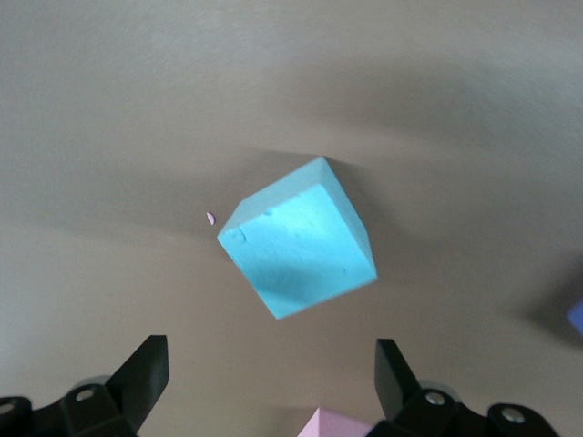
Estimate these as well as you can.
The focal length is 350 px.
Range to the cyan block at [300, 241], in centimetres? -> 17.4 cm
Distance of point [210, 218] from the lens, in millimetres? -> 238 mm
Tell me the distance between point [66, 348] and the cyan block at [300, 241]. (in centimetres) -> 25.7 cm
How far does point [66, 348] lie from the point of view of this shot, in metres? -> 0.302 m
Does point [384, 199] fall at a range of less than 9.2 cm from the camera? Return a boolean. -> false
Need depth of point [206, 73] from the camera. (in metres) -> 0.201 m
